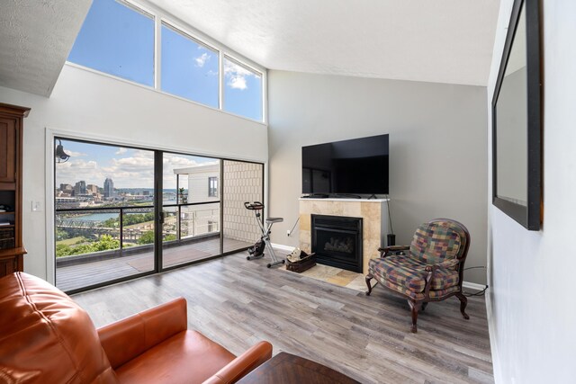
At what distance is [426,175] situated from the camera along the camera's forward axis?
349cm

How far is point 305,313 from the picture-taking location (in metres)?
2.62

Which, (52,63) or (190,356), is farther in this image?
(52,63)

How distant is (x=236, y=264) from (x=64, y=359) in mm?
3589

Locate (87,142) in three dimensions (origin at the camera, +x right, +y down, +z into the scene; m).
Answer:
(-2.66, -0.66, 3.19)

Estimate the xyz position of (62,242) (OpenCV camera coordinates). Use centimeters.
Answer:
(-299, 67, 318)

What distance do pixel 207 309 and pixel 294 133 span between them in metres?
3.65

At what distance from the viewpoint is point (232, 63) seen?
5059 mm

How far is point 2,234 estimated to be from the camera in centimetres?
241

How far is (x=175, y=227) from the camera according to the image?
15.1 feet

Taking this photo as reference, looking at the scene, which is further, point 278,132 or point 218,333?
point 278,132

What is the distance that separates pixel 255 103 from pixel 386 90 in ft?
9.51

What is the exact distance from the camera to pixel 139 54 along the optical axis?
146 inches

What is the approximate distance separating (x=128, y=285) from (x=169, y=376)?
9.01 feet

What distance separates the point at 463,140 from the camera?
320 cm

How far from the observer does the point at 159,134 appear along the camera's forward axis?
376cm

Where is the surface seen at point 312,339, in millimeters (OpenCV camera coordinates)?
(225, 1340, 2180)

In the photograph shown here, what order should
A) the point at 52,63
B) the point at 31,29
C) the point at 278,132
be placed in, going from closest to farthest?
the point at 31,29 < the point at 52,63 < the point at 278,132

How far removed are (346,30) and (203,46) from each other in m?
3.50

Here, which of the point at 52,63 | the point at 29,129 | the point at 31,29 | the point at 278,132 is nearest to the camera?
the point at 31,29

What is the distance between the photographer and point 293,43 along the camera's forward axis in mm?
2932

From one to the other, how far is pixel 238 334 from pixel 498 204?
2279 millimetres

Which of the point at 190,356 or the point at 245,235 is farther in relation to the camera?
the point at 245,235
